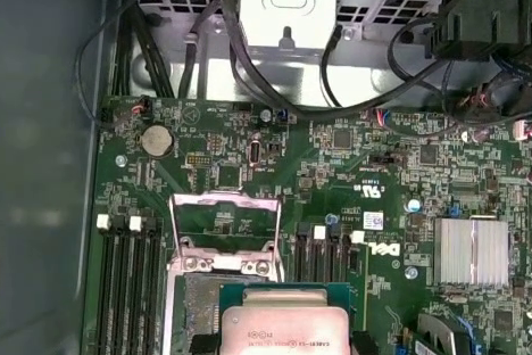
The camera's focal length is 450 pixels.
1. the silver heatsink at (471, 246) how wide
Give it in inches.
1.8 inches.
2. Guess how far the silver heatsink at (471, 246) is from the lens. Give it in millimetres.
286 millimetres.
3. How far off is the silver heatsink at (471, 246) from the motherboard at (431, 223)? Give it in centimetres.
2.7 centimetres.
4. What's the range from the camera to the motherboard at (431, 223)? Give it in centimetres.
29.7 centimetres.
